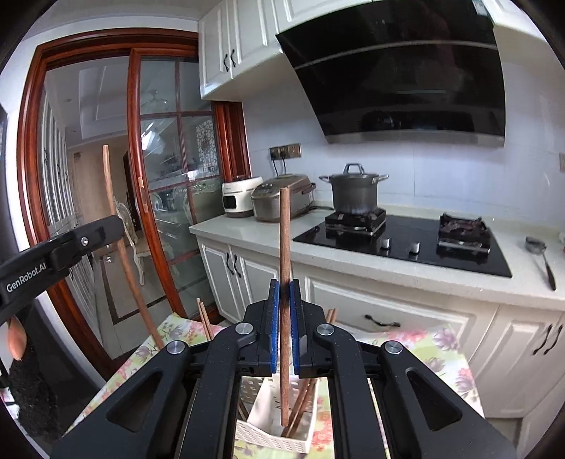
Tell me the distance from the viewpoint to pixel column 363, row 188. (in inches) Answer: 31 inches.
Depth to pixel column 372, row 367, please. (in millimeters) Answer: 64 millimeters.
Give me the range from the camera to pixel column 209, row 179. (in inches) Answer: 61 inches.
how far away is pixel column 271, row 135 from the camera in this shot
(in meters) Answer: 1.40 meters.
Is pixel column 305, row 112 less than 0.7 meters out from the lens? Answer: No.
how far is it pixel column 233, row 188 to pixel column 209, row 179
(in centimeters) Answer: 42 centimeters.
